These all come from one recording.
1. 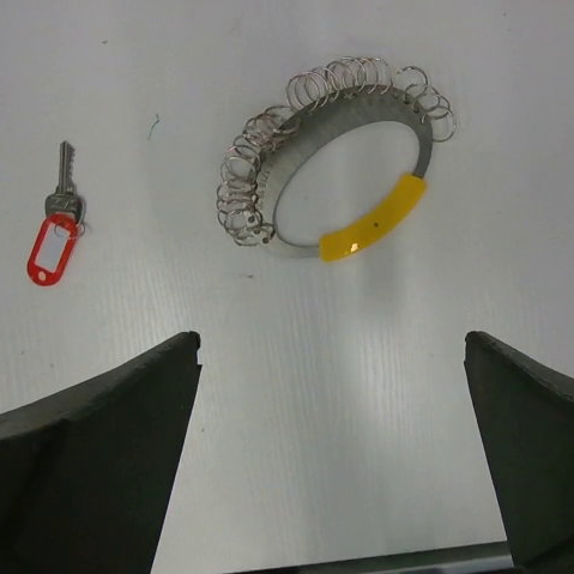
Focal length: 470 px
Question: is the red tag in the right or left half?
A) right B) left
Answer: B

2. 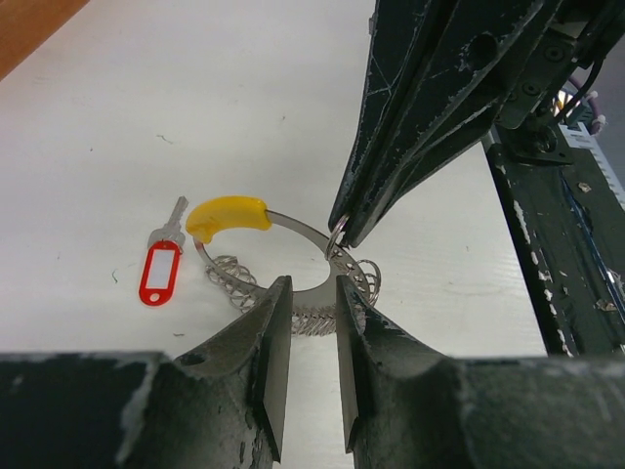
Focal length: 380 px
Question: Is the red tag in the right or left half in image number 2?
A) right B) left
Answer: B

